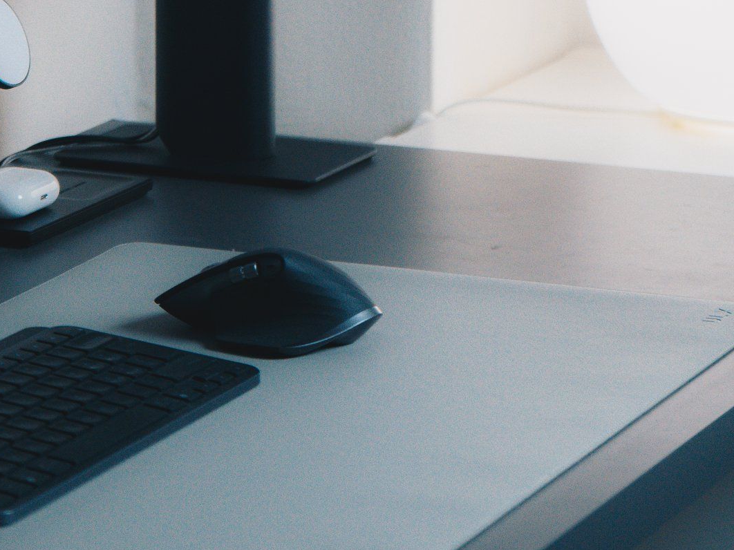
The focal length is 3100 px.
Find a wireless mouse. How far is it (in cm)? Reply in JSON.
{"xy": [272, 302], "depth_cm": 159.1}
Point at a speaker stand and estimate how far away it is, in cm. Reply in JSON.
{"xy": [217, 32], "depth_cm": 192.4}
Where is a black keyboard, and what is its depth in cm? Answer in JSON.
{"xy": [11, 425], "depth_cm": 148.4}
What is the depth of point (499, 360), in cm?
157.7
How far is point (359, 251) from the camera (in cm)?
175.6
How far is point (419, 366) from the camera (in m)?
1.571
